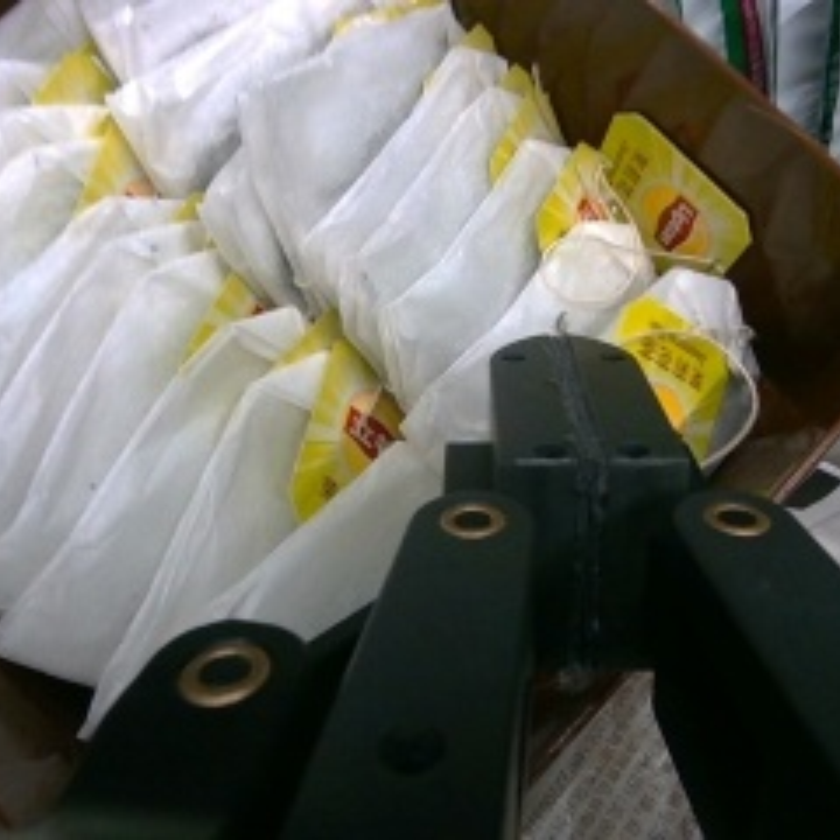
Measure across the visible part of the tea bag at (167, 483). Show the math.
True size ≈ 5.7 cm
Opposite edges: (35, 667), (293, 310)
Size in the image = √((293 - 35)² + (667 - 310)²) = 440 px
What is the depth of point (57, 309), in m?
0.101
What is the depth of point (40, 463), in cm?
9.5
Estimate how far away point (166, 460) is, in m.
0.100
